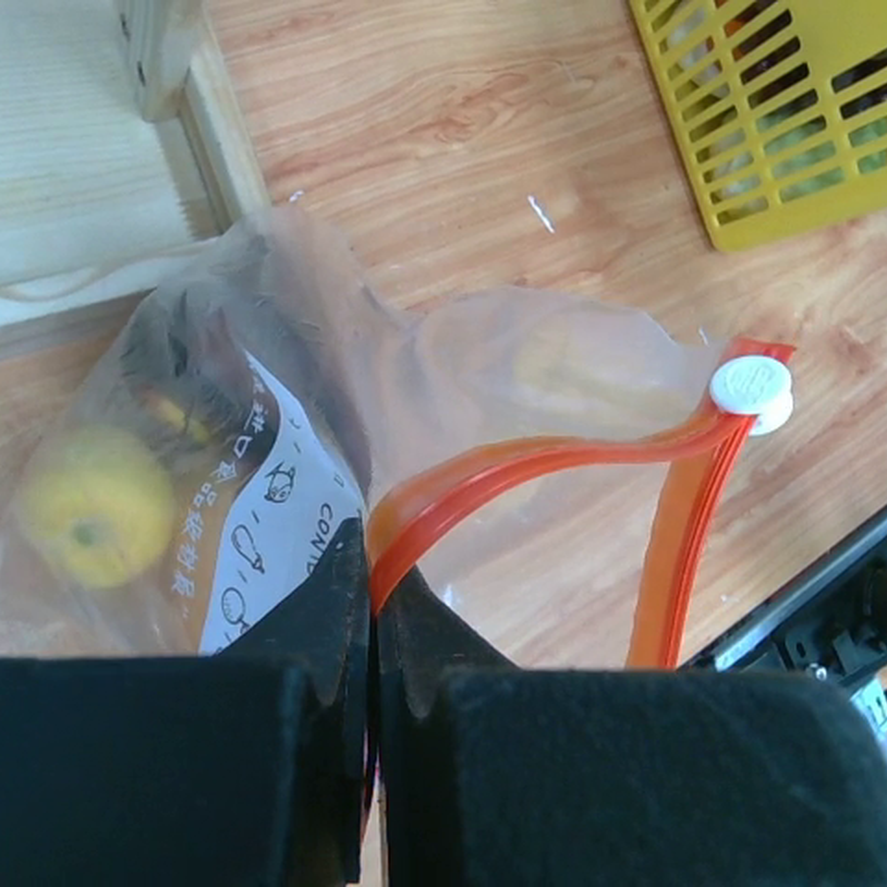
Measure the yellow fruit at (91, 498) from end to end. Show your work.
Physical size ≈ 7.0 cm
Edges: (49, 450), (151, 567)
Size in the image = sqrt((151 - 49)^2 + (567 - 450)^2) = 155 px
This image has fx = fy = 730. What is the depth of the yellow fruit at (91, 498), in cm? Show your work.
Distance from the camera = focal length * physical size / size in the image = 730 * 7.0 / 155 = 33.0 cm
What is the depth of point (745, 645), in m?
0.476
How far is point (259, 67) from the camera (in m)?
0.390
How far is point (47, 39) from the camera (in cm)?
34.8
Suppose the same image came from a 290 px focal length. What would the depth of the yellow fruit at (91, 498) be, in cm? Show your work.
Distance from the camera = focal length * physical size / size in the image = 290 * 7.0 / 155 = 13.1 cm
